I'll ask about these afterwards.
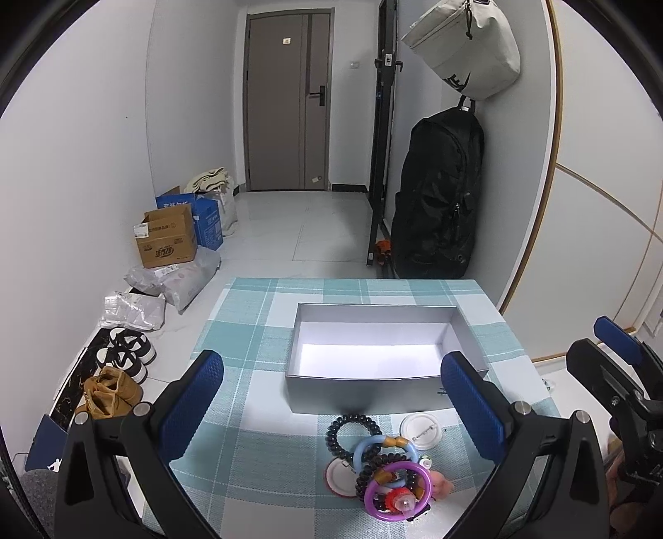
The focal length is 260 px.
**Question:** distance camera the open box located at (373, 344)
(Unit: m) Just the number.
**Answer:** 0.299

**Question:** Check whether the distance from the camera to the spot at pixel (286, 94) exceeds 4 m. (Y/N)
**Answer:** N

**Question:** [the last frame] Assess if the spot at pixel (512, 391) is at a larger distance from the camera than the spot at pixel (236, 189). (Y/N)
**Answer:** N

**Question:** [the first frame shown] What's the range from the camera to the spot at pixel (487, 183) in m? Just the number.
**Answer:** 0.472

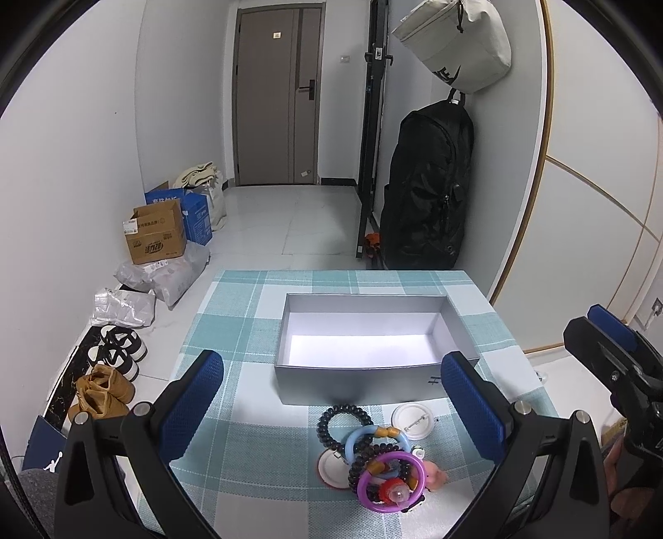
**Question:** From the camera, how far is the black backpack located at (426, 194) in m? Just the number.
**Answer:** 0.494

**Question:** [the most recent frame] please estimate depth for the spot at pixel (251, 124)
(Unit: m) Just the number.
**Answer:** 2.024

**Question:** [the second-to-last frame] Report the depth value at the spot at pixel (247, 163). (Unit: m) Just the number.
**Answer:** 2.279

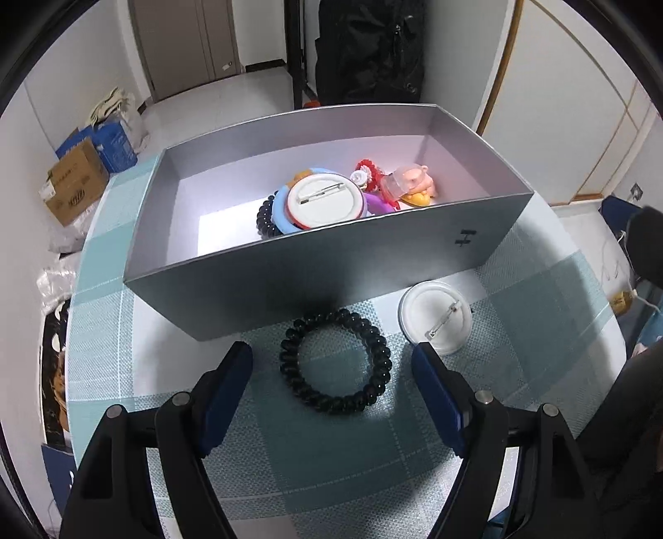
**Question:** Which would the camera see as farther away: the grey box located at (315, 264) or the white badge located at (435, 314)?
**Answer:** white badge

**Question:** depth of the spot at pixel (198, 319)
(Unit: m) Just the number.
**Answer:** 0.101

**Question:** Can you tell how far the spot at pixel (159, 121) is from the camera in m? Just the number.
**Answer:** 1.186

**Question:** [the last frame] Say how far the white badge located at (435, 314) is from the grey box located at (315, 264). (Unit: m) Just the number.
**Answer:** 0.075

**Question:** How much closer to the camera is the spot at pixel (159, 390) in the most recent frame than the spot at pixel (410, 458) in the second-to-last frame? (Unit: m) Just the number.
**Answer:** 0.048

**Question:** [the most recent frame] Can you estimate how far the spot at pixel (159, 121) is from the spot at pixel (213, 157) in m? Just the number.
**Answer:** 1.836

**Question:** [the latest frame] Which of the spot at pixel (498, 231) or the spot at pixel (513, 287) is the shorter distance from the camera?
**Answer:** spot at pixel (498, 231)

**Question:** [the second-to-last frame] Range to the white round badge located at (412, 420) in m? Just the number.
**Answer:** 0.209

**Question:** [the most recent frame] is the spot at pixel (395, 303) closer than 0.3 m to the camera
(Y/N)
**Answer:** Y

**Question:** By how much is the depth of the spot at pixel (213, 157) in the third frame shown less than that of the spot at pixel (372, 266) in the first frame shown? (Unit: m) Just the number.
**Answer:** 1.164

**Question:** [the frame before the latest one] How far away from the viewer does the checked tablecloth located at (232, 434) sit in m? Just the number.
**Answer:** 0.189

